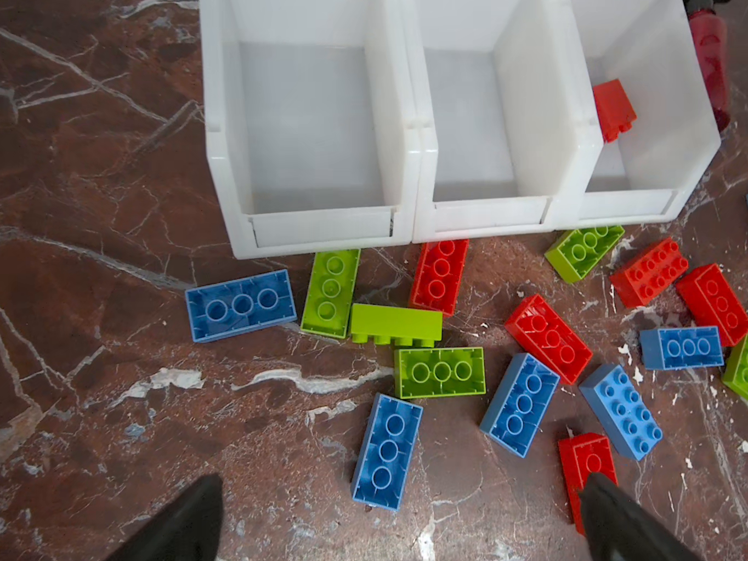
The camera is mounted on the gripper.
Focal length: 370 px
Query: After a quarter turn counterclockwise, is the blue brick at x=514, y=414 above or below the blue lego at x=628, y=423?
Result: Below
Query: After img = np.flipud(img), which side of the blue brick at x=514, y=414 is the blue lego at x=628, y=423 on, right or left?
Result: Right
Query: Would shoving the red lego at x=704, y=288 rightward bring it closer to the middle of the picture?
Result: No
Query: Suppose a grasp at the current spot misses the red lego at x=704, y=288. Seen from the camera, which side of the red lego at x=704, y=288 did the empty grasp land on, left or right?
Result: Left
